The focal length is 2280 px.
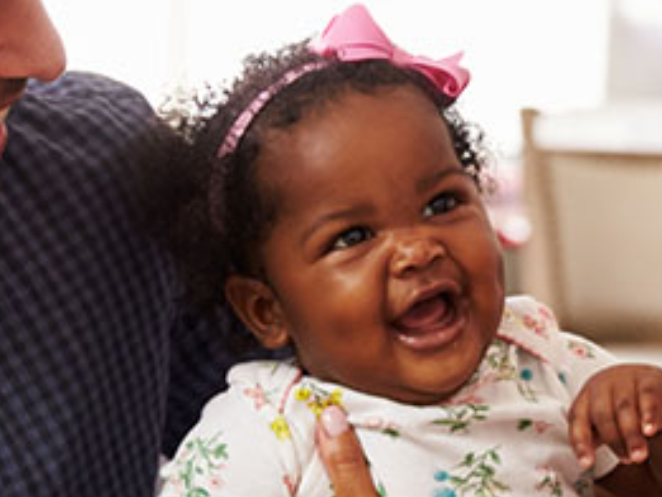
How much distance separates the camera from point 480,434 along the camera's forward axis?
5.14 feet

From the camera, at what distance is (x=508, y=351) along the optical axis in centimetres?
163

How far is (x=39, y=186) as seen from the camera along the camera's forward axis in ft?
5.95

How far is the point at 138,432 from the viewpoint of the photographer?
1853mm

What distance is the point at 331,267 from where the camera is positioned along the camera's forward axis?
5.05 ft

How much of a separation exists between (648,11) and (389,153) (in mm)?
3478

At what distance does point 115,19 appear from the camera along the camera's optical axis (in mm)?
5708

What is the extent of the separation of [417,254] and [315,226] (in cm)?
8

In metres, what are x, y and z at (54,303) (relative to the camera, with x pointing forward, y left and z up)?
(1.78, 0.21, -0.04)

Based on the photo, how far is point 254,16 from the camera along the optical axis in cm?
579

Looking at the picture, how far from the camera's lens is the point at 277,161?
5.20 feet

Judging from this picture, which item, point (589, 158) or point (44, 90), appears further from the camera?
point (589, 158)

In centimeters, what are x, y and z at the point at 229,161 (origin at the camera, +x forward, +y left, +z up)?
(162, 7, 6)

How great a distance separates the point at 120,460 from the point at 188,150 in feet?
0.94

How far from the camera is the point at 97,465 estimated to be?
1.81m

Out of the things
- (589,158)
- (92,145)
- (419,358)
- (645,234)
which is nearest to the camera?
(419,358)

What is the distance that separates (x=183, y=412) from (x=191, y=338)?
0.07m

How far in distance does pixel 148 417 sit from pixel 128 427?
3 cm

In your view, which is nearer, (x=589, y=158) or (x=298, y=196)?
(x=298, y=196)

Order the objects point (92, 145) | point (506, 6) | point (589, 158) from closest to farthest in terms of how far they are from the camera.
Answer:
point (92, 145)
point (589, 158)
point (506, 6)

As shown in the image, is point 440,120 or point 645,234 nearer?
point 440,120

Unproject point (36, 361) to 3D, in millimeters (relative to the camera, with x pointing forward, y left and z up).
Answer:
(1765, 224, -86)

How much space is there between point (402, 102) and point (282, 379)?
0.21 meters
